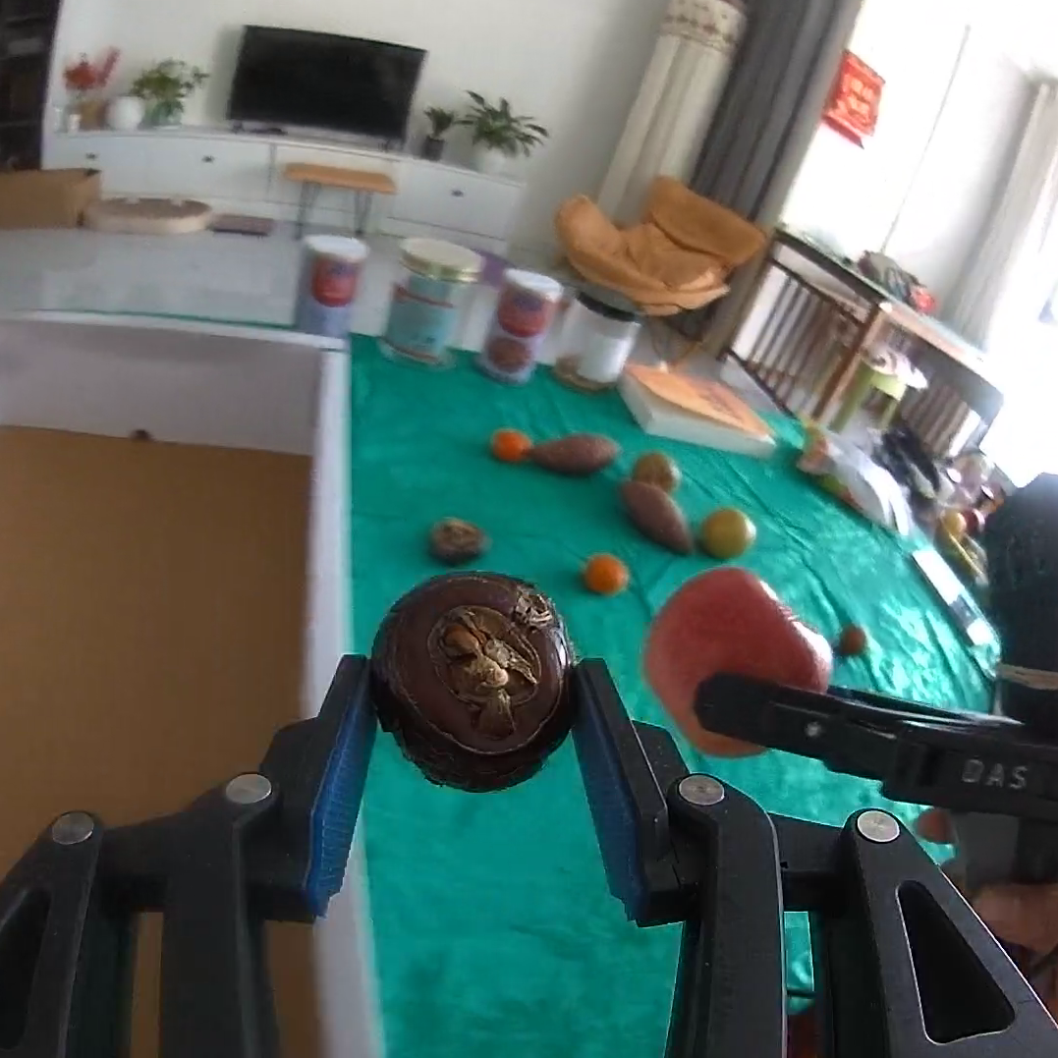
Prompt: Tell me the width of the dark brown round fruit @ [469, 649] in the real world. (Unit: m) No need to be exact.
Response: 0.04 meters

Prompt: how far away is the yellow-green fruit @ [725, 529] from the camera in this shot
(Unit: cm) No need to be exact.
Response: 52 centimeters

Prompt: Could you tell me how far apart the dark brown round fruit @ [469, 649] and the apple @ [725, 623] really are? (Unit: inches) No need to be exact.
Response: 5 inches

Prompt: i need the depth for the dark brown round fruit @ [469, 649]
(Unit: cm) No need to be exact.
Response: 11 centimeters

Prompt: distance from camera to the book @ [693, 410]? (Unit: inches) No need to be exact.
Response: 28 inches

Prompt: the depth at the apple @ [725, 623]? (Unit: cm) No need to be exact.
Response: 19 centimeters

